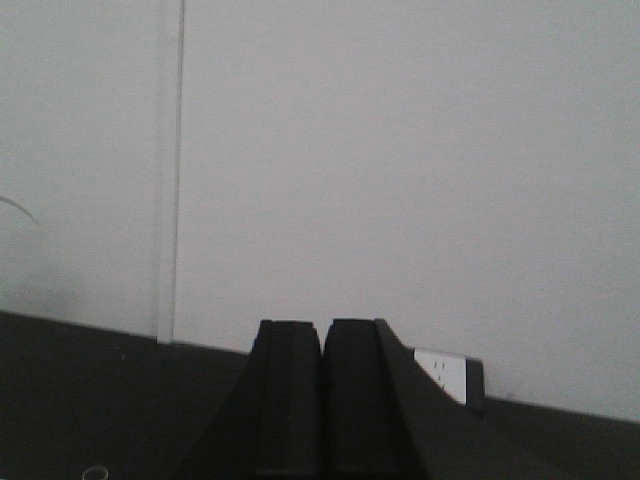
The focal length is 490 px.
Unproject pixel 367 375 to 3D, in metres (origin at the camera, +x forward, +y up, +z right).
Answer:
(0.094, -0.029, 0.009)

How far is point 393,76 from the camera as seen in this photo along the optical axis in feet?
2.616

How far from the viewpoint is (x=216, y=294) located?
919 mm

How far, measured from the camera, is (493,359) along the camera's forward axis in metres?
0.856

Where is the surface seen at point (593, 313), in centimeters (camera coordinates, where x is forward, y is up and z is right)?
(81.3, -14.5, 44.7)

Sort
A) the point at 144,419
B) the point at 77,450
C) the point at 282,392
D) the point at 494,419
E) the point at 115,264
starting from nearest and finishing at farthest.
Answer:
the point at 282,392 < the point at 77,450 < the point at 144,419 < the point at 494,419 < the point at 115,264

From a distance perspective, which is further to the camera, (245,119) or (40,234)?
(40,234)

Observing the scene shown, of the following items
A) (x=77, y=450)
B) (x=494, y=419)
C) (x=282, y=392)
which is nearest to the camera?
(x=282, y=392)

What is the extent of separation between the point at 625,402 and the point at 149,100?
37.80 inches

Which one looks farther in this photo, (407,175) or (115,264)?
(115,264)

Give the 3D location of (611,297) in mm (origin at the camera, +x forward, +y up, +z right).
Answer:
(803, -118, 471)

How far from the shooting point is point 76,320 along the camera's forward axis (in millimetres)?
981

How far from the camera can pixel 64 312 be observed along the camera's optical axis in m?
0.982

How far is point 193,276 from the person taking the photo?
0.920 meters

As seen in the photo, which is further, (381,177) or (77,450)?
(381,177)

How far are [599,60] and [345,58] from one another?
1.253ft

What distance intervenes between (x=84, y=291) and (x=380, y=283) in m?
0.571

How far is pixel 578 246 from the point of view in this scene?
0.796m

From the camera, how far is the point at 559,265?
31.76 inches

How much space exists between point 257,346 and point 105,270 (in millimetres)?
934

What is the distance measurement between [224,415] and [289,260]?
31.51 inches

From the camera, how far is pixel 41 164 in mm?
924

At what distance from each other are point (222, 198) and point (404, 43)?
1.317ft
